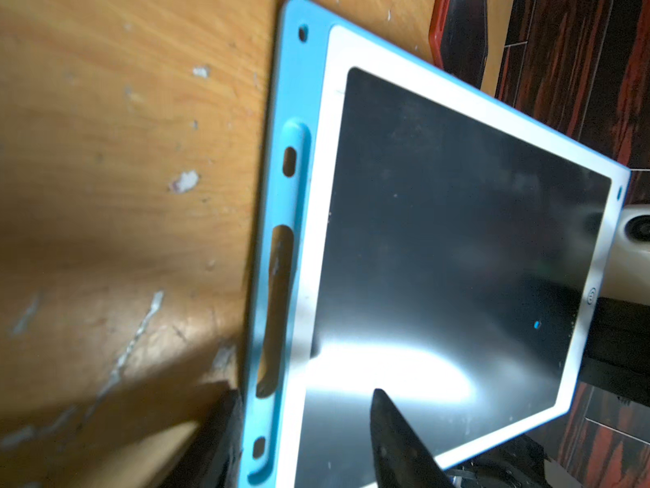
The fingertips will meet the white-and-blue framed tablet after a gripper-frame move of 7.0cm right, 4.4cm up and 5.9cm forward.
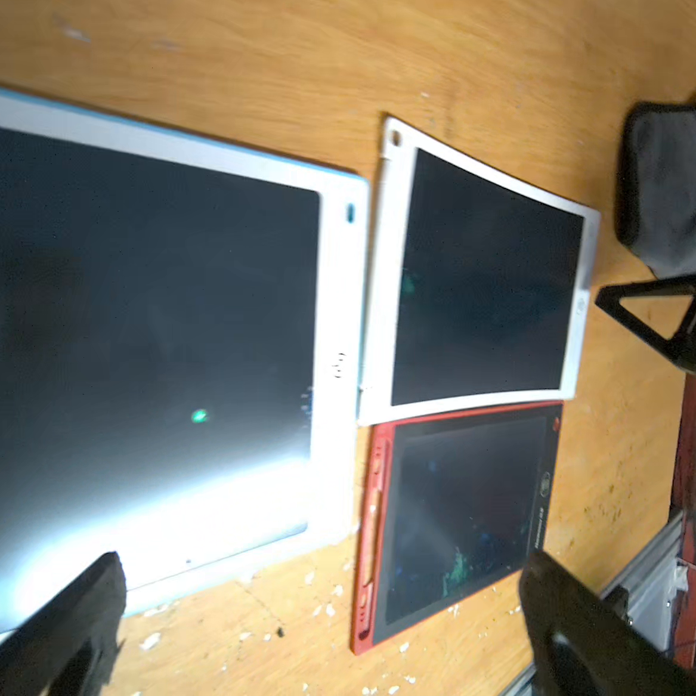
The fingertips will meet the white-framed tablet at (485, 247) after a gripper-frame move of 11.8cm right, 1.8cm up and 21.2cm forward.
